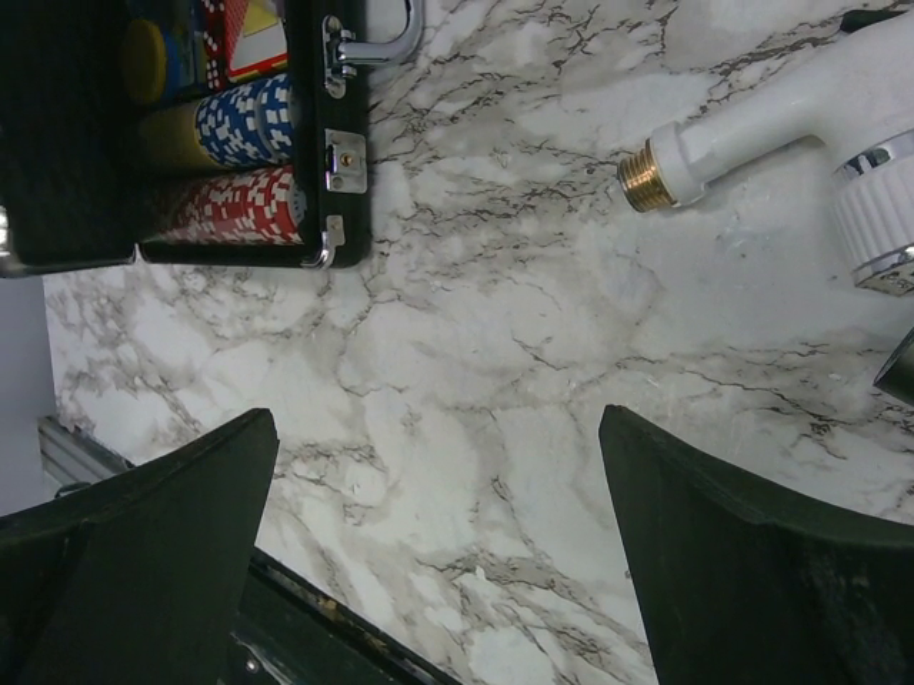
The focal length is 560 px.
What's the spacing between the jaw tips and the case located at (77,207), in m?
0.335m

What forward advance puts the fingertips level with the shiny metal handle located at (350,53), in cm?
18.1cm

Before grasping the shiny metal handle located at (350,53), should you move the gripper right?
no

